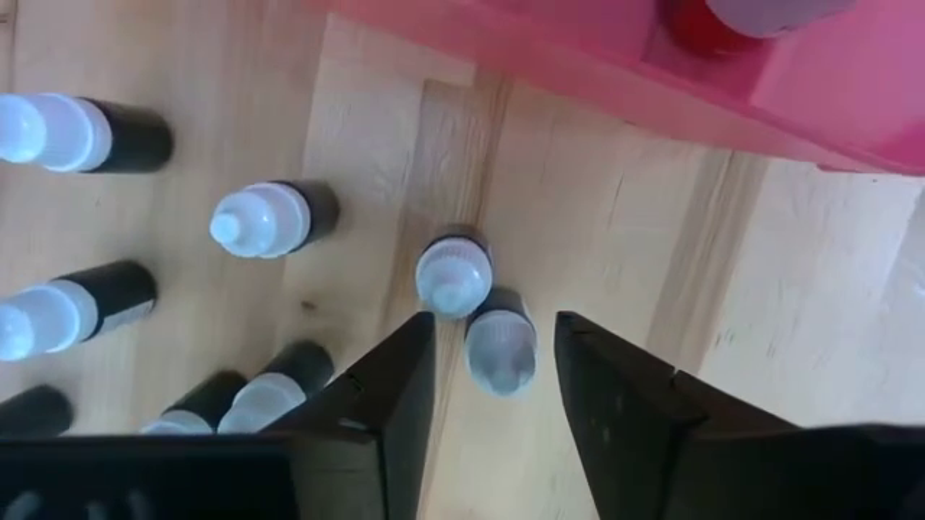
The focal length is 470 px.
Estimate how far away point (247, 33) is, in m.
0.132
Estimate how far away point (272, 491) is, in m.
0.036
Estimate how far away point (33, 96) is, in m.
0.102
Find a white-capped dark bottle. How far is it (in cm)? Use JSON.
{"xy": [72, 135], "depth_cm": 10.5}
